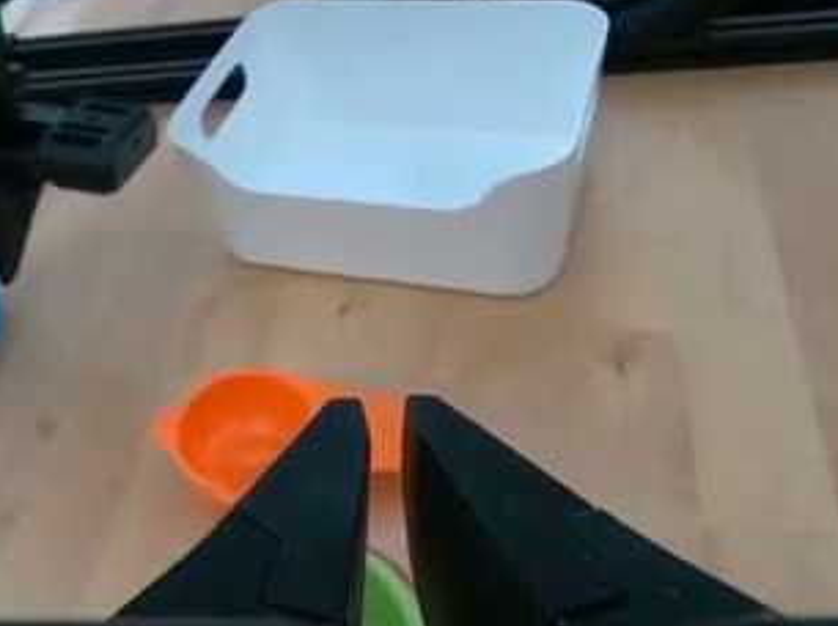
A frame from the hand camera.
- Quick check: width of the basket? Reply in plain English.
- Looks like 198 mm.
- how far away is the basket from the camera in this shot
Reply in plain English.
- 516 mm, roughly.
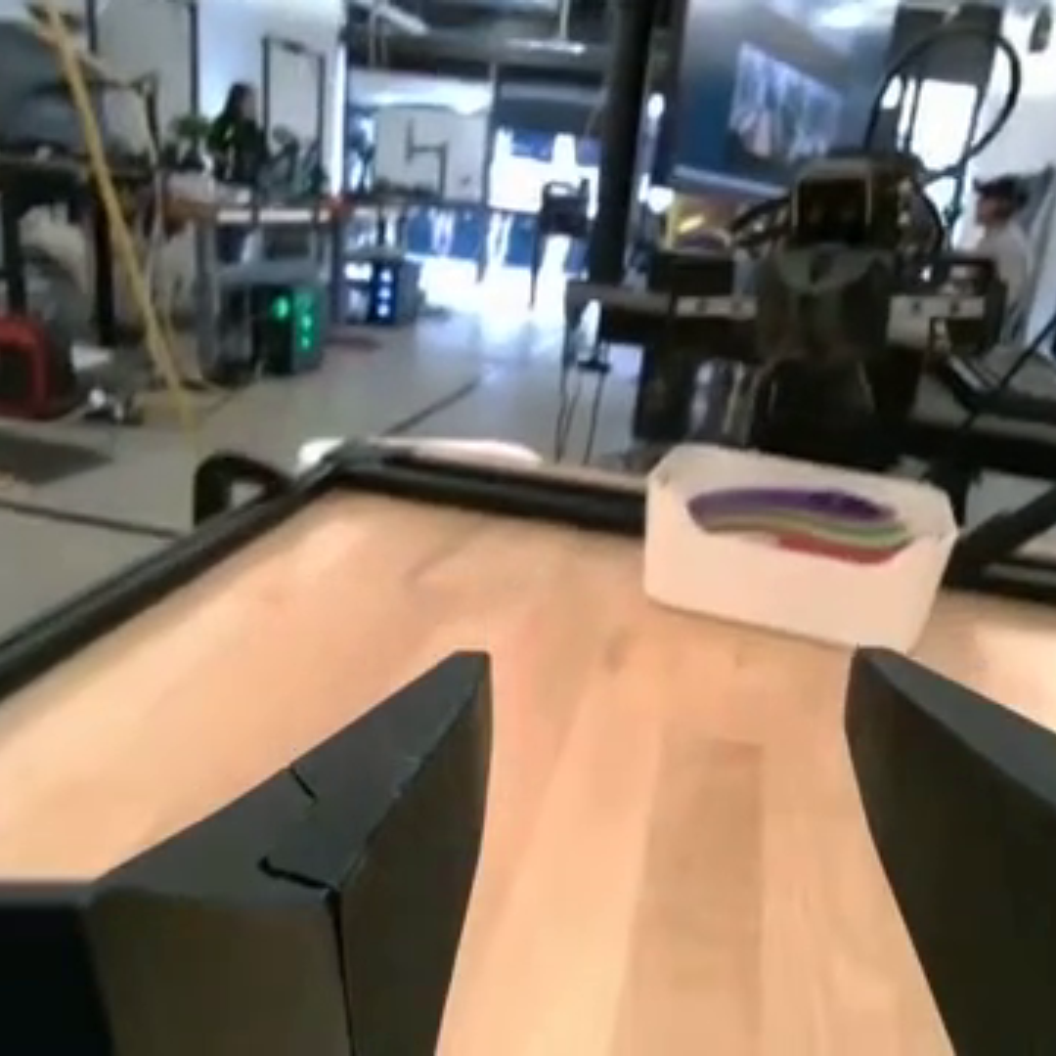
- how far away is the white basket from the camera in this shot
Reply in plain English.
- 588 mm, roughly.
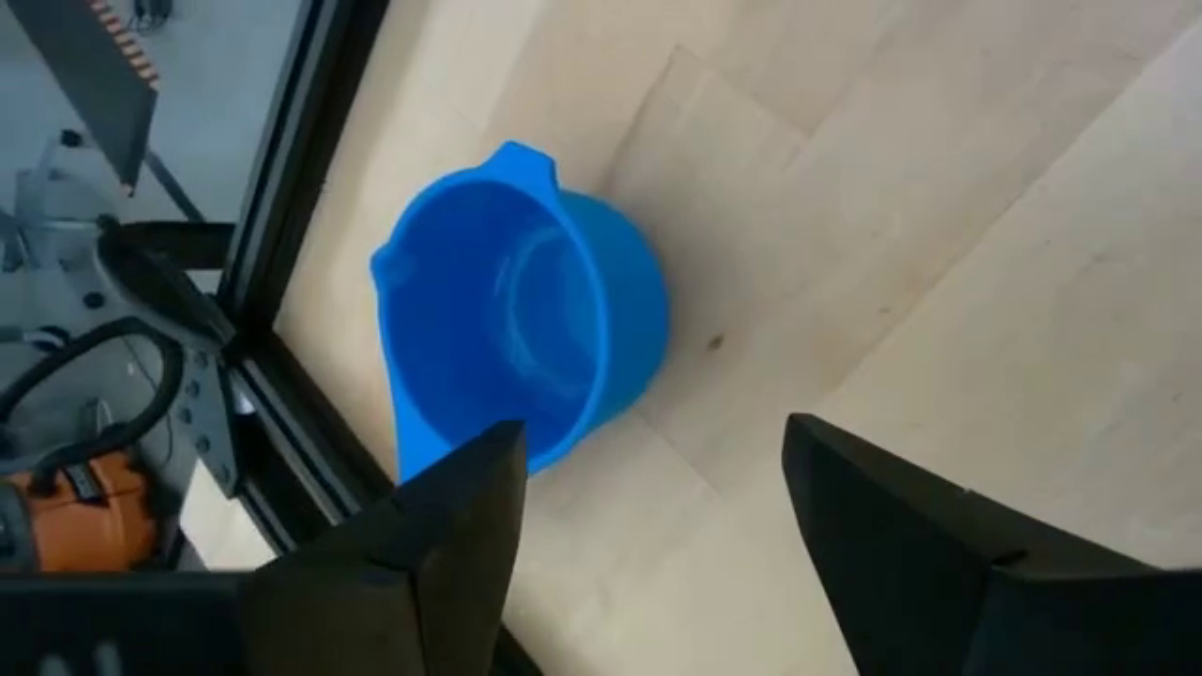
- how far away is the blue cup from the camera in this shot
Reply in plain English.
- 206 mm, roughly.
